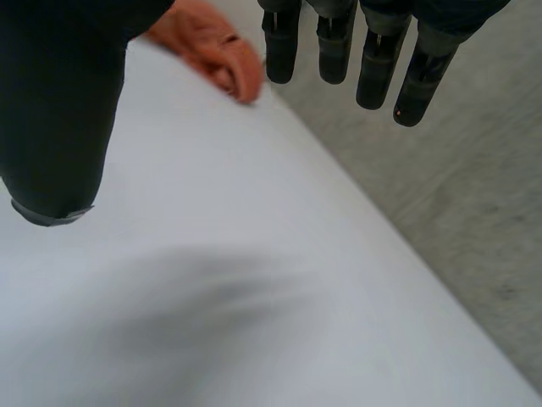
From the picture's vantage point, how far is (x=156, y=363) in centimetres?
20.6

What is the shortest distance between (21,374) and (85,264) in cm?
7.5

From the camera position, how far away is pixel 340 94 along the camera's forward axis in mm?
770

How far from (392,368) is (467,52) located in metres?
0.560

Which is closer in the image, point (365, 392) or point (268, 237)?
point (365, 392)

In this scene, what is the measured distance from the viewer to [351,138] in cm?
74.3

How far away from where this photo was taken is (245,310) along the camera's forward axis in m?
0.281

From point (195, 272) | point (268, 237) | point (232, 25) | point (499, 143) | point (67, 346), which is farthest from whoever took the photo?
point (232, 25)

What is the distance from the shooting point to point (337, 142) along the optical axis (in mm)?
766

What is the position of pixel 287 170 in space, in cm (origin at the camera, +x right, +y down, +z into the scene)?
(3.1, -4.8, 54.2)

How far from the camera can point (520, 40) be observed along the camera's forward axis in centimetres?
54.9

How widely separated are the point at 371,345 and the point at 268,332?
138mm

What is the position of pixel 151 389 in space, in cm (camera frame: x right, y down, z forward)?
(-6.8, 11.0, 19.3)

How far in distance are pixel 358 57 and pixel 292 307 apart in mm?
618

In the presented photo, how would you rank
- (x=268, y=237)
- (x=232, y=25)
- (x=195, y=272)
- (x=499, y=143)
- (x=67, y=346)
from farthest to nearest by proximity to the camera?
1. (x=232, y=25)
2. (x=499, y=143)
3. (x=268, y=237)
4. (x=195, y=272)
5. (x=67, y=346)

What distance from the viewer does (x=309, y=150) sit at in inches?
27.62

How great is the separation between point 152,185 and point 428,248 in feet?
1.708

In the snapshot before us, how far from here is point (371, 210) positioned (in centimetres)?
68.6

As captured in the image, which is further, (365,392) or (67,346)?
(365,392)

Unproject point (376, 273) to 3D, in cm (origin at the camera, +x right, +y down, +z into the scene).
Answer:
(15.8, 10.6, 48.5)

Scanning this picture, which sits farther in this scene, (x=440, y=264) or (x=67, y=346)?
(x=440, y=264)

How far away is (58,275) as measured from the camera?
0.686 ft

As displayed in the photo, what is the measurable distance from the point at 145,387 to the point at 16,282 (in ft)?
0.317
